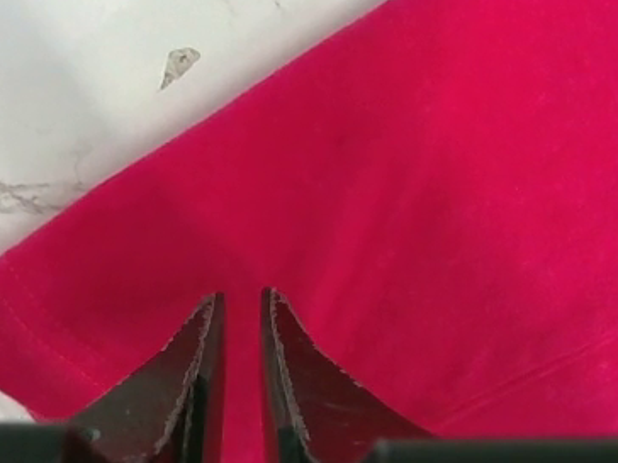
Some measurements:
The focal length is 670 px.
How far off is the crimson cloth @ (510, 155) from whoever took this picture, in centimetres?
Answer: approx. 15.9 cm
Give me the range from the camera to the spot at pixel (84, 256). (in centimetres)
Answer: approx. 15.7 cm
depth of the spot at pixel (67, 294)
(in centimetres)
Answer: approx. 16.0 cm
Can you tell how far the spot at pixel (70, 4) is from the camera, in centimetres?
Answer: approx. 14.8 cm
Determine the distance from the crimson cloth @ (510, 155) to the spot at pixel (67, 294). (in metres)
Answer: approx. 0.111 m
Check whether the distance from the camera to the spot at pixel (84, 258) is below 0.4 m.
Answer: yep
